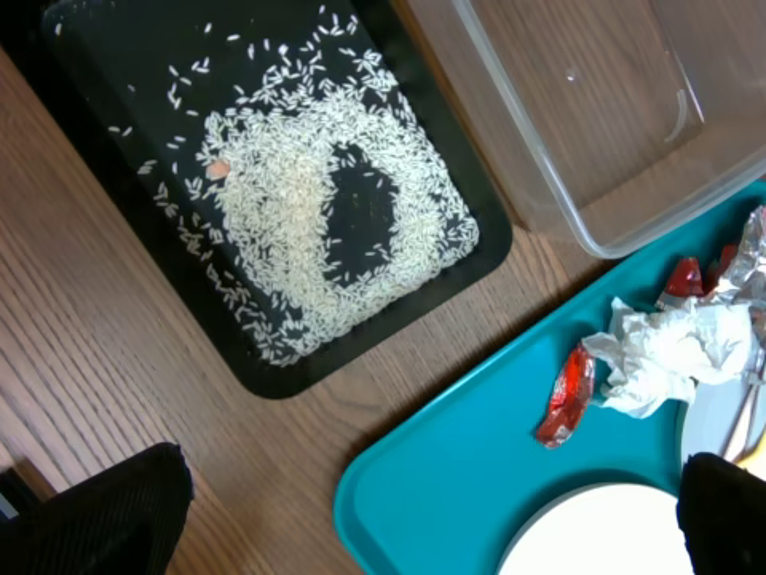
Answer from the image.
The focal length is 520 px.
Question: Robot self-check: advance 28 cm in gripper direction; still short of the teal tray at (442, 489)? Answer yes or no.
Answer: No

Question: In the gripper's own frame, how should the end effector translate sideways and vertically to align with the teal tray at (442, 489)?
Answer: 0.6 cm to the right and 21.9 cm down

